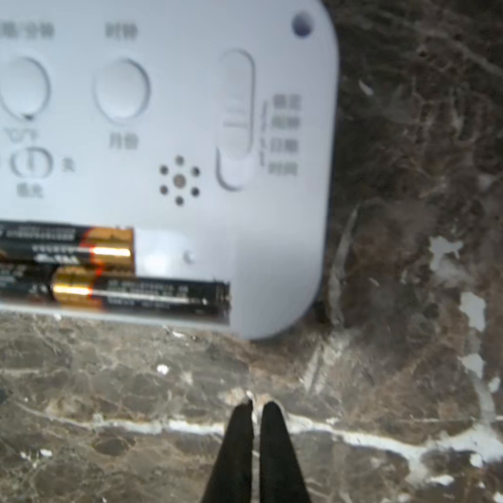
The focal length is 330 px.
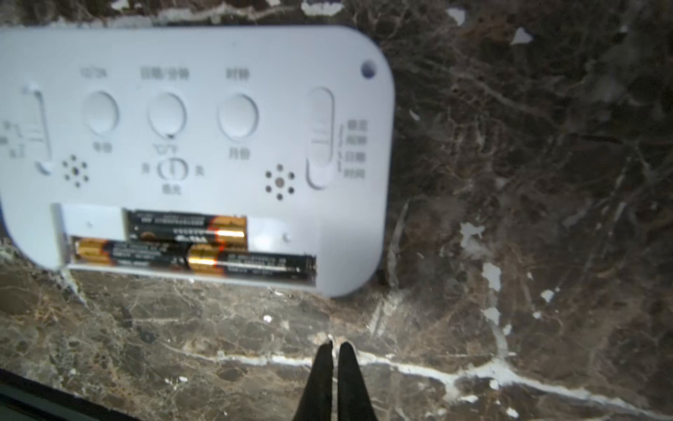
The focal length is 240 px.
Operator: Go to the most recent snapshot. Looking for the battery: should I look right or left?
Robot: Left.
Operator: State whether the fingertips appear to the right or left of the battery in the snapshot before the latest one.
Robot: Right.
